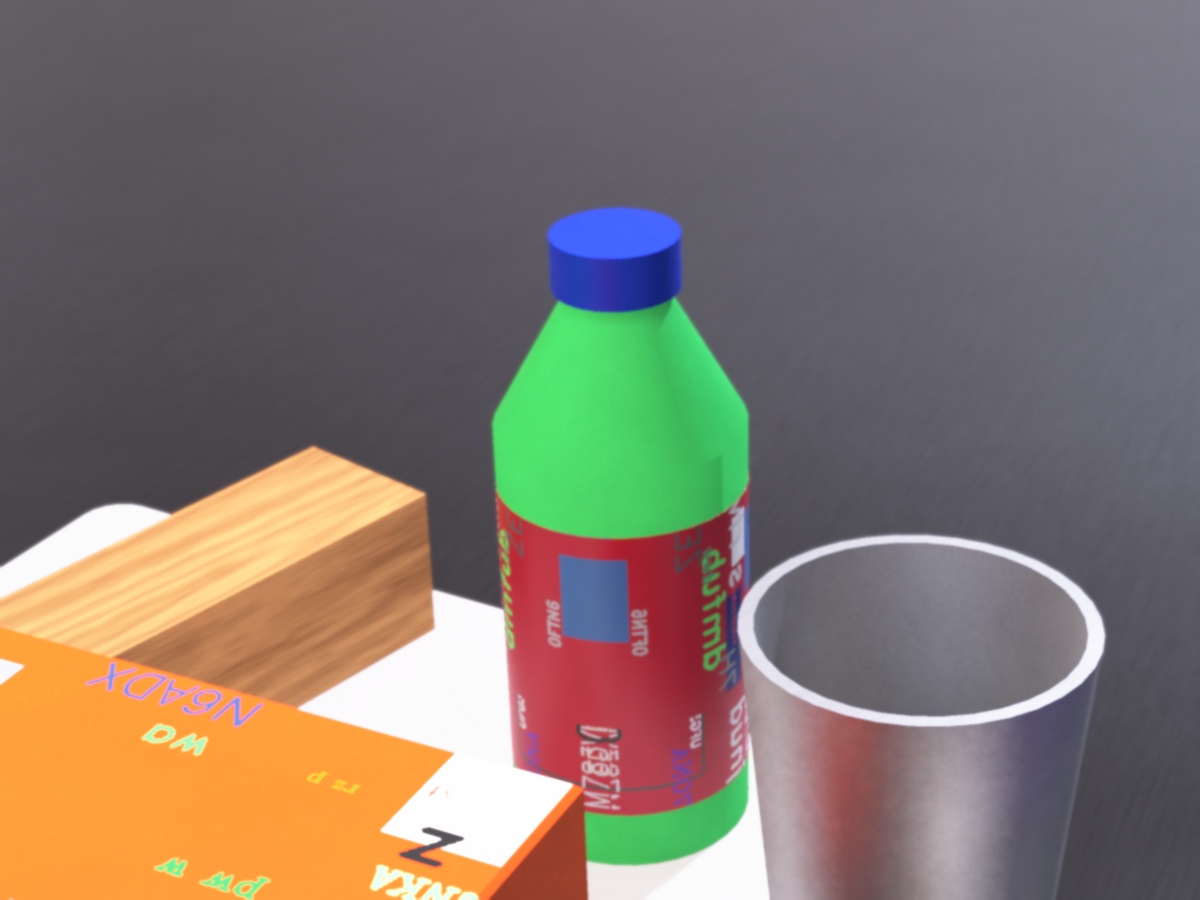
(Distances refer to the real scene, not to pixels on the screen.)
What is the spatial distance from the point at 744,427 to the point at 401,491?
0.144 m

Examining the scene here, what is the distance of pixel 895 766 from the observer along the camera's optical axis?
43.7 cm

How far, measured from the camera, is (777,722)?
450 millimetres

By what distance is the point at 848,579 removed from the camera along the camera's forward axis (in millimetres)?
492

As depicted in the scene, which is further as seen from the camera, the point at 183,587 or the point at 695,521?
the point at 183,587

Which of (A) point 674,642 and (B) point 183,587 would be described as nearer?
(A) point 674,642

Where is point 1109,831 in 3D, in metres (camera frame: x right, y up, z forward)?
(0.126, -0.095, 0.588)

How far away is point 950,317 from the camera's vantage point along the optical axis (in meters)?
0.866

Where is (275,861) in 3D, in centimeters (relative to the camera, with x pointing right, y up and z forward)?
(-3.7, -4.7, 26.9)

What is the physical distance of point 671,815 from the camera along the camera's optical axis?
57.5 centimetres

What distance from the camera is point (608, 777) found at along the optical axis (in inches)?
22.40

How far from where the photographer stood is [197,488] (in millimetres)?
765

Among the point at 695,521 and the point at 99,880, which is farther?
the point at 695,521

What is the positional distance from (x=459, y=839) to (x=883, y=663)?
24.1cm

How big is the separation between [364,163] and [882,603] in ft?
1.898

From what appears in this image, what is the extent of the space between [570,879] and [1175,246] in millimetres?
687

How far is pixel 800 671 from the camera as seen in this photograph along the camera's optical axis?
0.492 m
